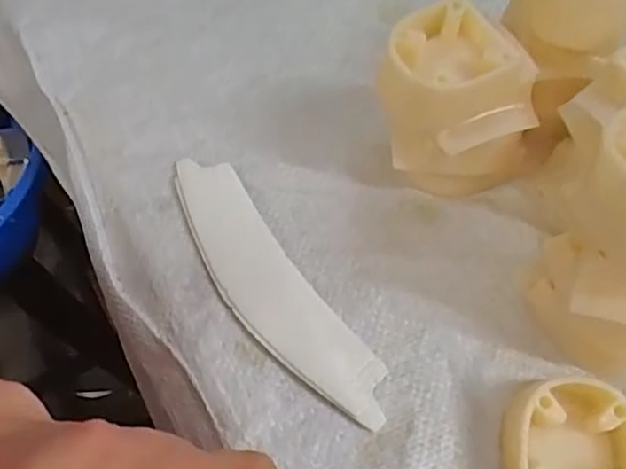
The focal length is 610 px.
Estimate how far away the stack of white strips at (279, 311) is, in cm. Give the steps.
Edge pixels: (175, 163), (379, 429)
Real size: about 15.8 cm
Size in the image = sqrt((379 - 175)^2 + (429 - 163)^2) = 335 px
Depth = focal length * real size / size in the image = 610 * 15.8 / 335 = 28.8 cm
